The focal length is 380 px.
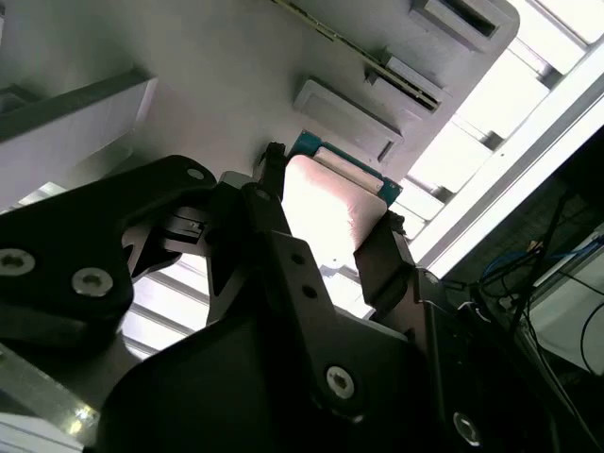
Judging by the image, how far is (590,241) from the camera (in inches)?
35.16

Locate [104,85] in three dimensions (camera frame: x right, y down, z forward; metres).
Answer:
(-0.086, -0.061, 0.162)

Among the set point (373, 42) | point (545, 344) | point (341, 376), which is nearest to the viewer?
point (341, 376)

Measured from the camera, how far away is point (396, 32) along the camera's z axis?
17.6 centimetres

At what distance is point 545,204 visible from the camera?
44.17 inches

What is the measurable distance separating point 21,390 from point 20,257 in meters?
0.021

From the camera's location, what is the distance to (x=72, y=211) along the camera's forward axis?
7.5 centimetres

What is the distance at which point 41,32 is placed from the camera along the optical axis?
186mm

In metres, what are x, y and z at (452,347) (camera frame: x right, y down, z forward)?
(0.035, 0.028, 0.086)

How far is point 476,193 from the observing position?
0.735ft

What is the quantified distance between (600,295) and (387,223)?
1305 millimetres

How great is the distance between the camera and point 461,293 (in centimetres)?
117.6

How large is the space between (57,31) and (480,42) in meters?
0.201

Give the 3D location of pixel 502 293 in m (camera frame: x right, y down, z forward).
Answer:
(0.657, 0.225, 1.208)

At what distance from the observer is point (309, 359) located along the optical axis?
0.063 meters

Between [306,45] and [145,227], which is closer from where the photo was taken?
[145,227]

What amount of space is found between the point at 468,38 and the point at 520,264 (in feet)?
3.677

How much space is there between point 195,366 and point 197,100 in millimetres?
167

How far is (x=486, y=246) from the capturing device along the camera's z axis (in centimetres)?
121.2

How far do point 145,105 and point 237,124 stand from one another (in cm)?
4.9

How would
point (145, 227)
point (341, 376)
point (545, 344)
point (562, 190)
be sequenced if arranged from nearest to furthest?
point (341, 376) < point (145, 227) < point (562, 190) < point (545, 344)

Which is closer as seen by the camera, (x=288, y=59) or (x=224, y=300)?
(x=224, y=300)
